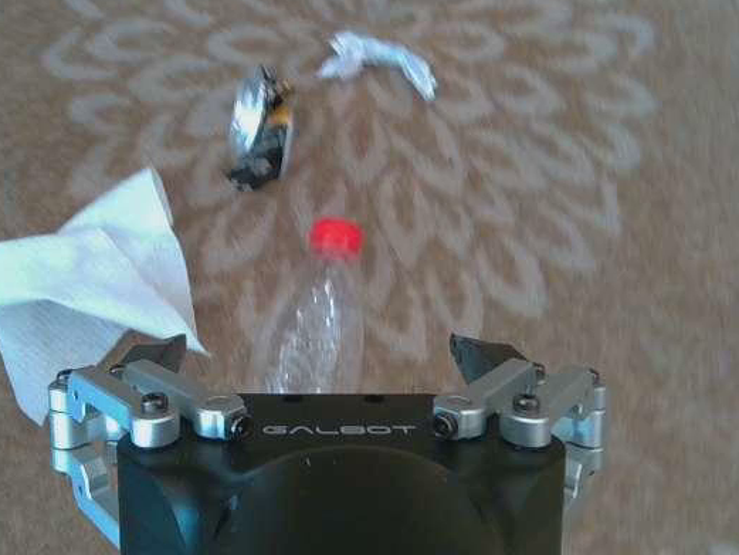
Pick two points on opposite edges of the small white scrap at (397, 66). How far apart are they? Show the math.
True size ≈ 7.4 cm
Edge pixels: (333, 53), (435, 75)
Apparent size = √((435 - 333)² + (75 - 53)²) = 104 px
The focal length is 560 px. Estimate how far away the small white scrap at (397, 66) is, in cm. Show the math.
Depth = focal length × true size / apparent size = 560 × 7.4 / 104 = 39.8 cm
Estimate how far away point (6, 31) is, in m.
0.402
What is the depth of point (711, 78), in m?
0.418
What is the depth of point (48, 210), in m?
0.371
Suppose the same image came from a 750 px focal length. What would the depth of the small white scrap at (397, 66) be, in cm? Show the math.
Depth = focal length × true size / apparent size = 750 × 7.4 / 104 = 53.4 cm
